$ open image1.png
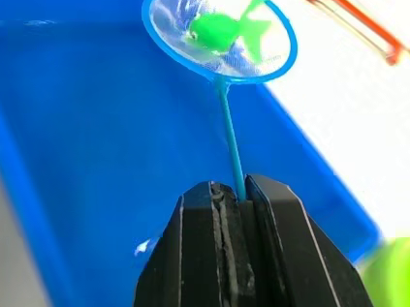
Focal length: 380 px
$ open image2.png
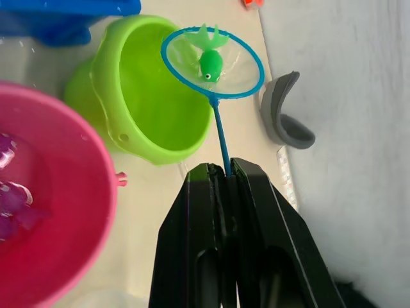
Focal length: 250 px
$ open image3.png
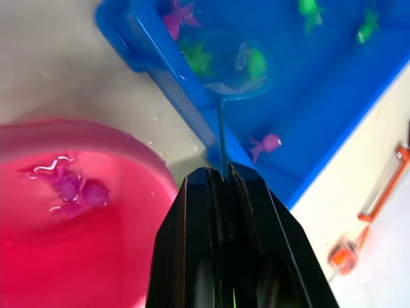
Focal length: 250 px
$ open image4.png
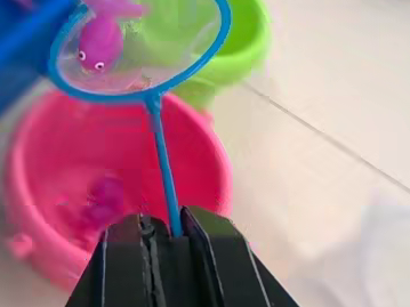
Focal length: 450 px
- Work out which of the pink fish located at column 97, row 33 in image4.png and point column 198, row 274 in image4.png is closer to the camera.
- point column 198, row 274 in image4.png
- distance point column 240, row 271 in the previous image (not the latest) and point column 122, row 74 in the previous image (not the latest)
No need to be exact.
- 16 cm
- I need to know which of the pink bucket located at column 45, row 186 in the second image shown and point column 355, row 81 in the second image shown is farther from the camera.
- point column 355, row 81 in the second image shown
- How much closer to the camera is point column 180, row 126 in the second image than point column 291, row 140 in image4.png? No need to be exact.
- 17 cm
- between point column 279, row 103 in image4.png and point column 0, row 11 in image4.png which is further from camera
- point column 279, row 103 in image4.png
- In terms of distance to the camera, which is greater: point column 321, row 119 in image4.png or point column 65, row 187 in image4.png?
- point column 321, row 119 in image4.png
